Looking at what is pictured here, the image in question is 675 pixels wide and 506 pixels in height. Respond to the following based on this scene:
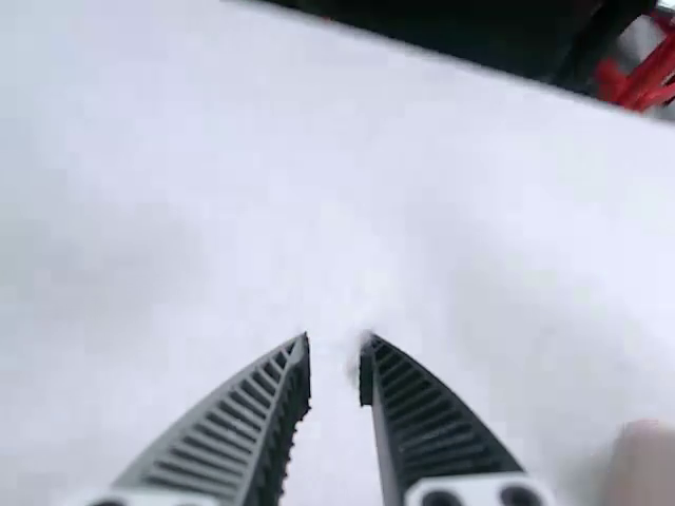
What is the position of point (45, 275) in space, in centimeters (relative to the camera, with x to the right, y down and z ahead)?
(-14.3, 1.1, 23.4)

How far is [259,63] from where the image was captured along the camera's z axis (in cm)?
31.4

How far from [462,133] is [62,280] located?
0.822 feet

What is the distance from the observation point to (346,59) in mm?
327

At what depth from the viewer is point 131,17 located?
31.4 cm

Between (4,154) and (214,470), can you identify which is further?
(4,154)

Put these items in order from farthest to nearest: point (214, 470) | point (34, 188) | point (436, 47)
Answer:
point (436, 47), point (34, 188), point (214, 470)

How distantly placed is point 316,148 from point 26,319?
7.03 inches

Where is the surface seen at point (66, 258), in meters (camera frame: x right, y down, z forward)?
(-0.135, 0.002, 0.240)

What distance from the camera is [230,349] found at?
0.235 m

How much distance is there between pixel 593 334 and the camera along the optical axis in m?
0.272

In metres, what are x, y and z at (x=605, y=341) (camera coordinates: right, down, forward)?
(0.153, 0.049, 0.272)

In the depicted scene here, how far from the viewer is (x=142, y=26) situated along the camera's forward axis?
0.312 meters

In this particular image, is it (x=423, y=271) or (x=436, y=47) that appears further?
(x=436, y=47)

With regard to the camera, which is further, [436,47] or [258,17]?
[436,47]

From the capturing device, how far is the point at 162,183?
266mm

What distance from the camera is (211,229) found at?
260 millimetres

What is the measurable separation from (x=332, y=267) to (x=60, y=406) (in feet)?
0.472

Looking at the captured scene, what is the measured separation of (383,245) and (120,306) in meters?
0.142

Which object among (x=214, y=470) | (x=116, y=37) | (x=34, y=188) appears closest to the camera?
(x=214, y=470)

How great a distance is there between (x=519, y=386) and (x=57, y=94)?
0.308m

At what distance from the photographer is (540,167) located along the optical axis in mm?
315

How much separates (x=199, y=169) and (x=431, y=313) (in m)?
0.155
